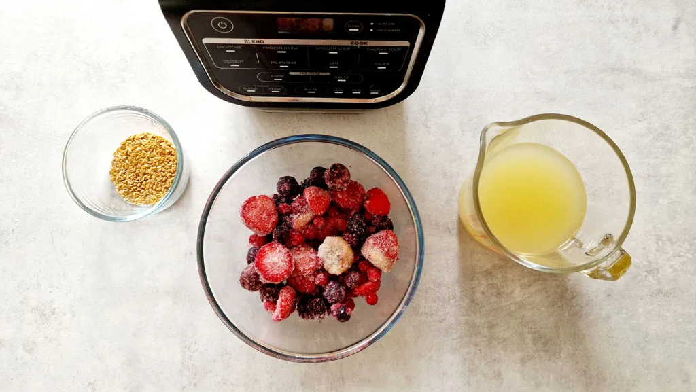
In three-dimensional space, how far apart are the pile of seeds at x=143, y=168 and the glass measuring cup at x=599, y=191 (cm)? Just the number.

38.5

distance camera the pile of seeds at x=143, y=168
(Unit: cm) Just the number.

47.3

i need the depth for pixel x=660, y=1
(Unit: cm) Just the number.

48.0

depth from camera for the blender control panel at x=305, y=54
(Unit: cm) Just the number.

35.6

